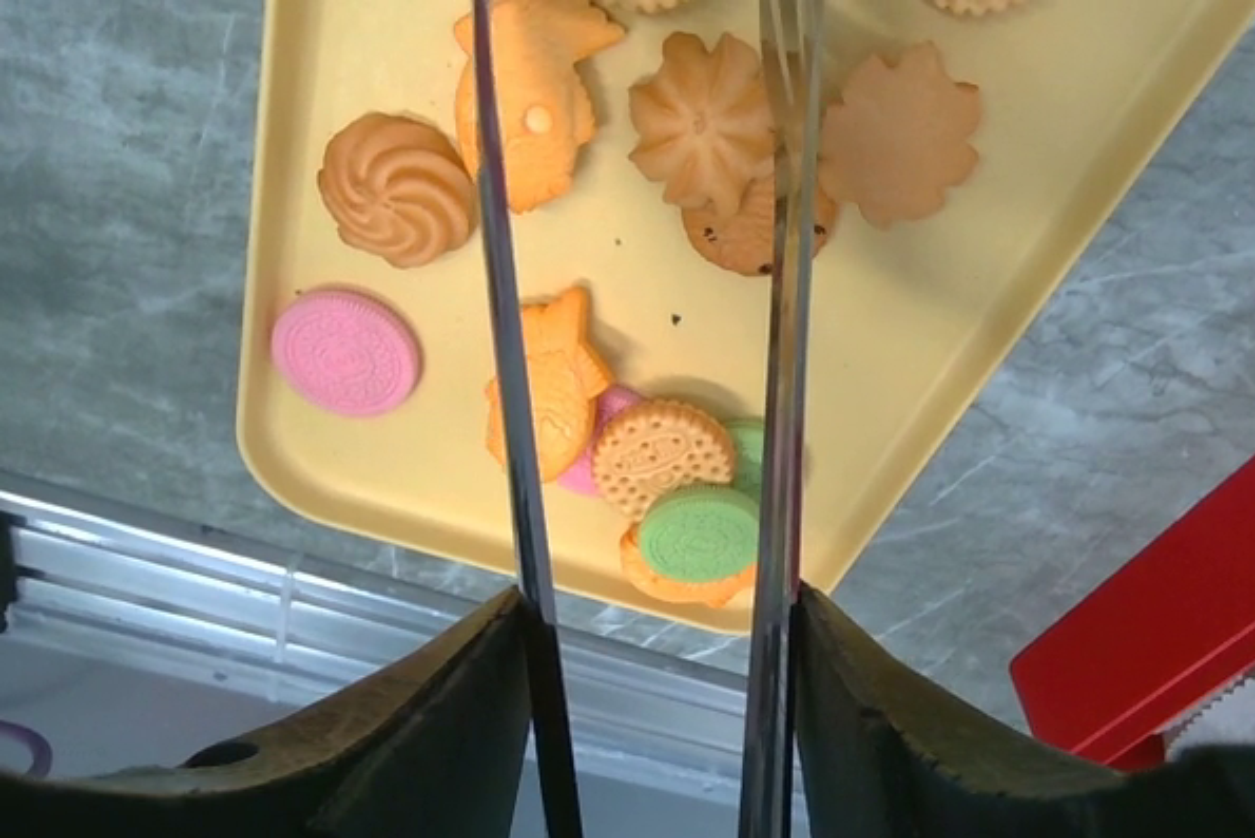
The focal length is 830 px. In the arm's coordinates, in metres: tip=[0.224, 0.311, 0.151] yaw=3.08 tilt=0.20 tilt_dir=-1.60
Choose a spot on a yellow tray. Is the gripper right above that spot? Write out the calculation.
Yellow tray: pixel (924, 305)
Where the gripper would land: (680, 286)
Offset right in the image ~ 0.076 m
Offset up in the image ~ -0.006 m
Image right, in the arm's axes = (cos(yaw), sin(yaw)) = (cos(3.08), sin(3.08)) = (-0.998, 0.062)
Image up, in the arm's axes = (-sin(yaw), cos(yaw)) = (-0.062, -0.998)
Move = offset right * image right + offset up * image up = 0.076 * (-0.998, 0.062) + (-0.006) * (-0.062, -0.998) = (-0.075, 0.011) m
Target = tip + move = (0.224, 0.311) + (-0.075, 0.011) = (0.149, 0.322) m
Length of the move = sqrt((-0.075)**2 + 0.011**2) = 0.076 m
Lined up (within 0.02 m)? 0.076 >= 0.02, so no
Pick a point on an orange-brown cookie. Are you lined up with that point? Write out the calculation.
Orange-brown cookie: pixel (659, 448)
Where the gripper would land: (680, 286)
Offset right in the image ~ -0.007 m
Offset up in the image ~ -0.048 m
Image right, in the arm's axes = (cos(yaw), sin(yaw)) = (cos(3.08), sin(3.08)) = (-0.998, 0.062)
Image up, in the arm's axes = (-sin(yaw), cos(yaw)) = (-0.062, -0.998)
Move = offset right * image right + offset up * image up = -0.007 * (-0.998, 0.062) + (-0.048) * (-0.062, -0.998) = (0.010, 0.047) m
Target = tip + move = (0.224, 0.311) + (0.010, 0.047) = (0.234, 0.358) m
Length of the move = sqrt(0.010**2 + 0.047**2) = 0.048 m
Lined up (within 0.02 m)? 0.048 >= 0.02, so no
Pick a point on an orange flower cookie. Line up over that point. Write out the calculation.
Orange flower cookie: pixel (897, 127)
Where the gripper would land: (680, 286)
Offset right in the image ~ 0.056 m
Offset up in the image ~ 0.050 m
Image right, in the arm's axes = (cos(yaw), sin(yaw)) = (cos(3.08), sin(3.08)) = (-0.998, 0.062)
Image up, in the arm's axes = (-sin(yaw), cos(yaw)) = (-0.062, -0.998)
Move = offset right * image right + offset up * image up = 0.056 * (-0.998, 0.062) + 0.050 * (-0.062, -0.998) = (-0.059, -0.046) m
Target = tip + move = (0.224, 0.311) + (-0.059, -0.046) = (0.165, 0.265) m
Length of the move = sqrt((-0.059)**2 + (-0.046)**2) = 0.075 m
Already lined up (within 0.02 m)? 0.075 >= 0.02, so no
